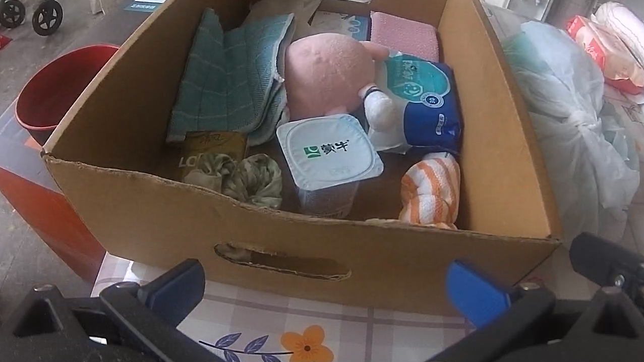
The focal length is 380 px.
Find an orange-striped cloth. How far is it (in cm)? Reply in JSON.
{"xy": [431, 191], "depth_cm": 27.5}
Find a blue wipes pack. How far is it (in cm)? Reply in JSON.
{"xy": [424, 103], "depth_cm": 32.6}
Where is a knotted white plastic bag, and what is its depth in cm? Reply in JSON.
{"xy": [570, 113], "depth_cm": 28.2}
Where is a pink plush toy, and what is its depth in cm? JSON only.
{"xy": [328, 75], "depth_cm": 30.4}
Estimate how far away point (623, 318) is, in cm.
6.6
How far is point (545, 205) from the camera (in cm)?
17.7
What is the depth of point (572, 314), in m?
0.07
